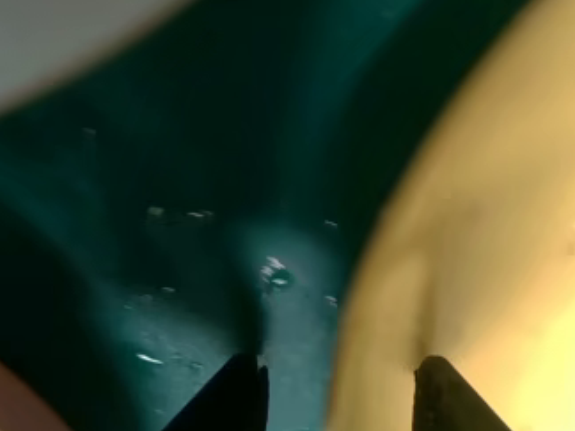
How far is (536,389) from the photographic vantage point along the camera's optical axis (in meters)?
0.102

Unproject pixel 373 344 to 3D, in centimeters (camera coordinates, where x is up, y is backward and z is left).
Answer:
(-2.1, -9.7, -1.5)

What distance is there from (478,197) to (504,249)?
0.41 inches

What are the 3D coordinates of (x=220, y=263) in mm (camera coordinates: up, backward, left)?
(-8, -94, 10)

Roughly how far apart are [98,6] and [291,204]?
0.038 meters

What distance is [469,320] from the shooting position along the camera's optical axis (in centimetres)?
9.5

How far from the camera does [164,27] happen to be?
76 millimetres

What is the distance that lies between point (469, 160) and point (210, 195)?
39mm

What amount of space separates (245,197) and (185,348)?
0.031 metres

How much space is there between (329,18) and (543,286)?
55mm

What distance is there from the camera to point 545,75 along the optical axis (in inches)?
3.02

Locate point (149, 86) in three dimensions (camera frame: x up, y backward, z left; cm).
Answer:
(1.8, -8.0, 1.9)

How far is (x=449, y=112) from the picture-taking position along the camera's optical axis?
8.0 cm

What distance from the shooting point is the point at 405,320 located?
0.095 m

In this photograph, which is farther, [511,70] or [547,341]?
[547,341]

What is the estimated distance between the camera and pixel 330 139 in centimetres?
8.4

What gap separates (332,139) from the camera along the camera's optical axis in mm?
84

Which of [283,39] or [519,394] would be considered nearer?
[283,39]

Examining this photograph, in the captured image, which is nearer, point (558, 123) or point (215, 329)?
point (558, 123)

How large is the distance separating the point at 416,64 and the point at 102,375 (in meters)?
0.075

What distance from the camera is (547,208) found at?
0.086 metres
